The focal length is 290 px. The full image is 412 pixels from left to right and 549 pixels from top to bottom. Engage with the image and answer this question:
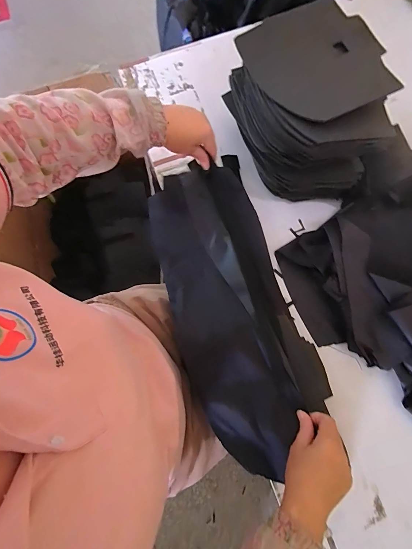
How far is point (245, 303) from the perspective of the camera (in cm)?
50.0

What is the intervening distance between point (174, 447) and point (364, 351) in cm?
33.4

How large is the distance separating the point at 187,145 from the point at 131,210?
2.092 ft

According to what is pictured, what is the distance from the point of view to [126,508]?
24.2 cm

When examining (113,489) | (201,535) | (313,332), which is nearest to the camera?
(113,489)

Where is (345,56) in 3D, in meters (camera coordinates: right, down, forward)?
(0.220, -0.344, 0.460)

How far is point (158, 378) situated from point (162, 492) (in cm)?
14.2

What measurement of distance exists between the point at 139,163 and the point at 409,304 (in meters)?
1.028

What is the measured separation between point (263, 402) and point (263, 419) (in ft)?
0.080

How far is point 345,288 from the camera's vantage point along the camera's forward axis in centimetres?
49.0

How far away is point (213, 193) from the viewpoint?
565 millimetres

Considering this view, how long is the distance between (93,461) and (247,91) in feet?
1.854

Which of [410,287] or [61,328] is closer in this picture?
[61,328]

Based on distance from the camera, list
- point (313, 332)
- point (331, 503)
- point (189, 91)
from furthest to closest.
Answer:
point (189, 91)
point (313, 332)
point (331, 503)

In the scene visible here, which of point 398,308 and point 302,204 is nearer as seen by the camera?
point 398,308

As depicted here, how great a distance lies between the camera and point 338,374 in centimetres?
49.3

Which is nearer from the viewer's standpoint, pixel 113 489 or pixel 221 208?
pixel 113 489

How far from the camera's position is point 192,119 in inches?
16.84

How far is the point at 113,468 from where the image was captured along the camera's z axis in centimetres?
24.9

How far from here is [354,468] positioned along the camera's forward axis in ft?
1.495

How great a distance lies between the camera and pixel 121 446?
26.6cm

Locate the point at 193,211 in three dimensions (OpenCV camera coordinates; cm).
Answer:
(-2.4, -12.3, 56.5)

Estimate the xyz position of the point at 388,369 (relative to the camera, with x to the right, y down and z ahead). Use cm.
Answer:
(30.3, 15.7, 46.9)
